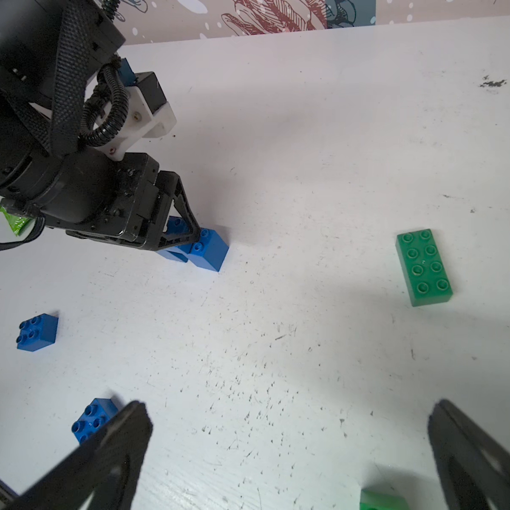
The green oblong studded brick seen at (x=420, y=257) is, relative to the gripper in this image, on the right.
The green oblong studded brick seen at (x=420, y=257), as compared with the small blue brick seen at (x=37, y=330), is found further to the right in the image.
